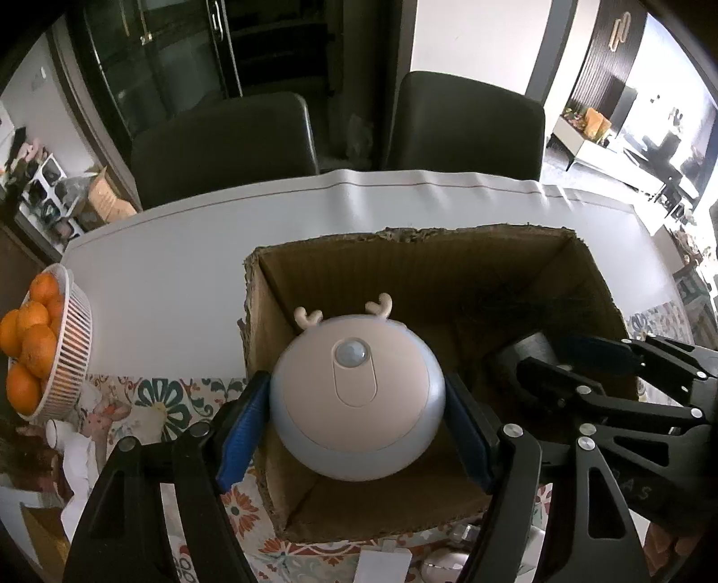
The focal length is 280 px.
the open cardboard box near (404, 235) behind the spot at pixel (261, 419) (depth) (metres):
0.053
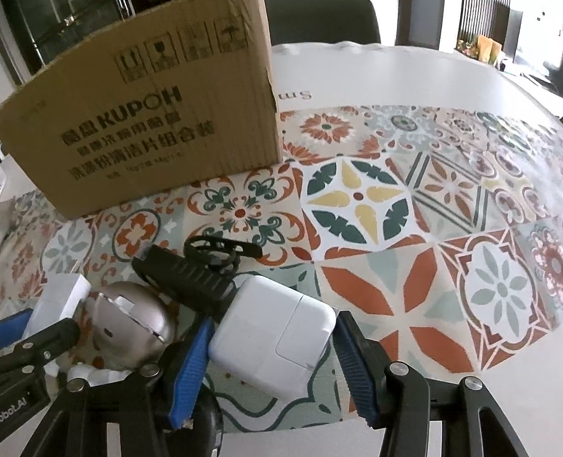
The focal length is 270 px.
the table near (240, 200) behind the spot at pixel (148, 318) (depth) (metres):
0.079
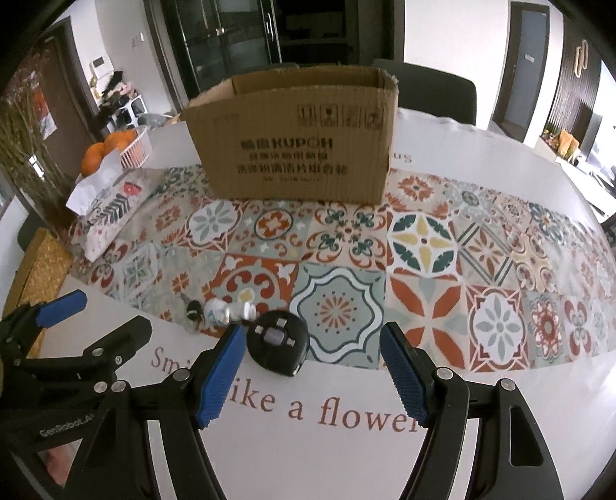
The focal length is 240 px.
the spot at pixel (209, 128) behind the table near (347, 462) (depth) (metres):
0.070
